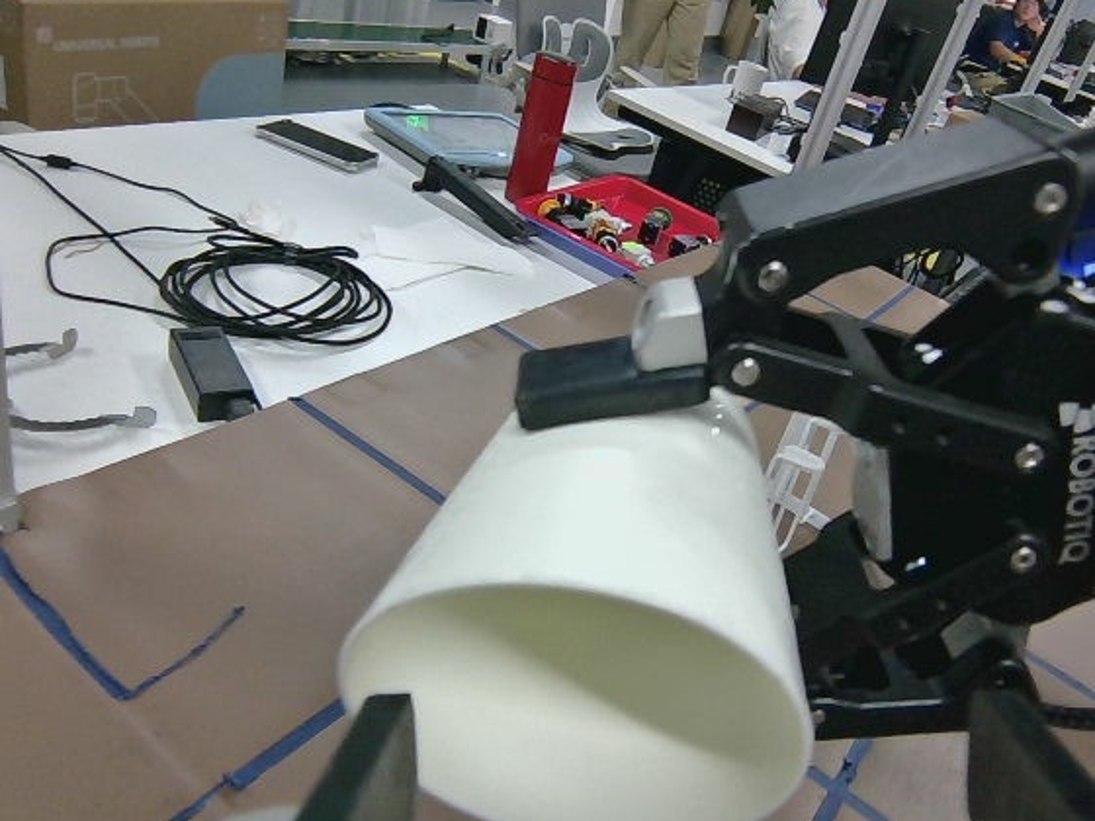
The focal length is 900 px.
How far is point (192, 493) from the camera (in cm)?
54.8
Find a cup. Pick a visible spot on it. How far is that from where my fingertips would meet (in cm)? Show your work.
Where the fingertips would meet: pixel (700, 709), depth ~ 16.0 cm
Cup: pixel (583, 630), depth ~ 22.2 cm
Forward = object depth - fingertip depth = 22.2 - 16.0 = 6.2 cm
Right of the fingertips ~ -2.4 cm
Down from the fingertips ~ 0.3 cm
Straight-line distance = sqrt(forward**2 + right**2 + down**2) = sqrt(6.2**2 + (-2.4)**2 + 0.3**2) = 6.7 cm
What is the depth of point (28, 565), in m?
0.472
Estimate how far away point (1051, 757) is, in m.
0.122
